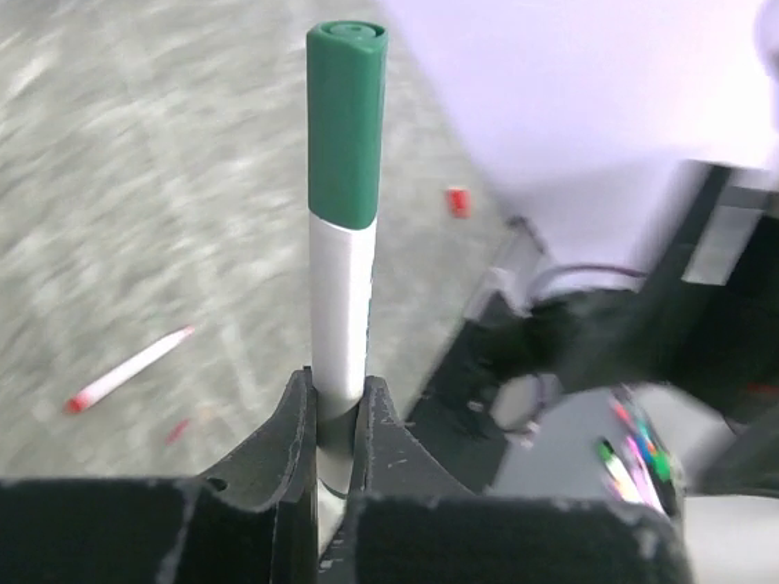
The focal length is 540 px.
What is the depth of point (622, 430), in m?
0.810
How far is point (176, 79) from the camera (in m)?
0.400
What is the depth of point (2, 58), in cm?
31.1
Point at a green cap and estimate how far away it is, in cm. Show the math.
Position in the image: (345, 50)
Opposite edges: (347, 22), (347, 228)
Apparent size = 228 - 22 = 206 px
Real size: about 3.2 cm
Distance from the camera = focal length * real size / apparent size = 540 * 3.2 / 206 = 8.4 cm
